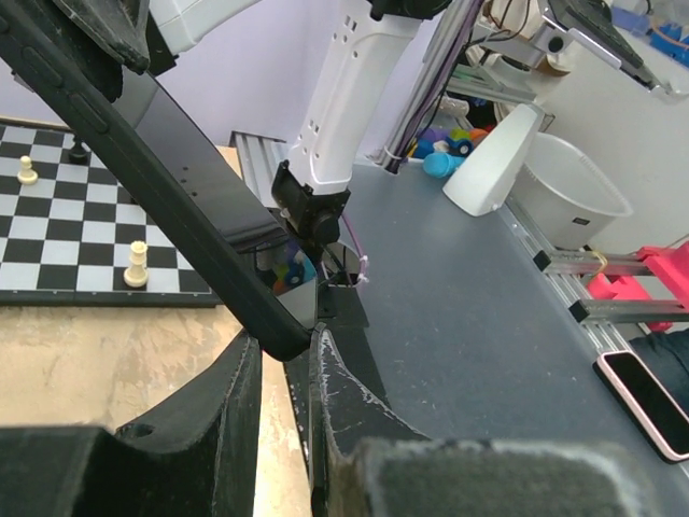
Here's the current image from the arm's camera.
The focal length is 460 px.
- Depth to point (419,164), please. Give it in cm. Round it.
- The depth is 96 cm.
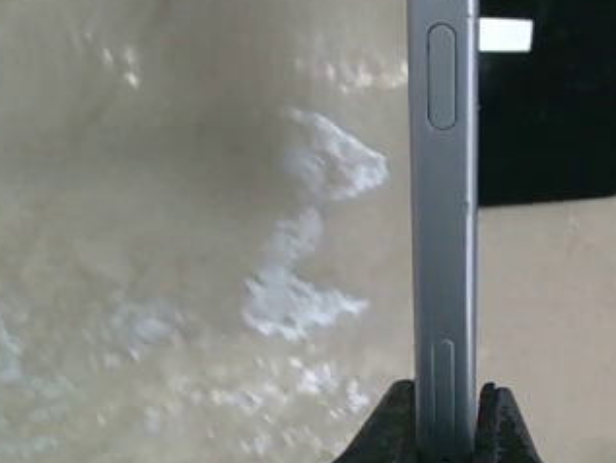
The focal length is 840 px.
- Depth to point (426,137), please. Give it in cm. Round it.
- The depth is 9 cm.
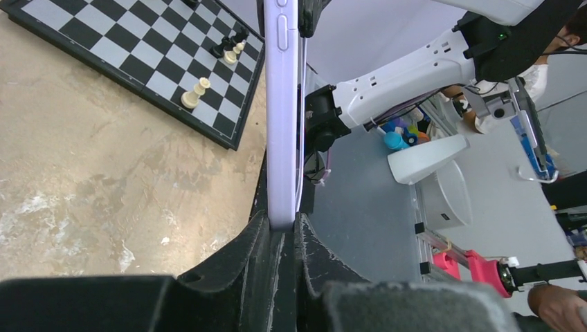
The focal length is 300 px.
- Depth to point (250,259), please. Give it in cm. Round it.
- The depth is 9 cm.
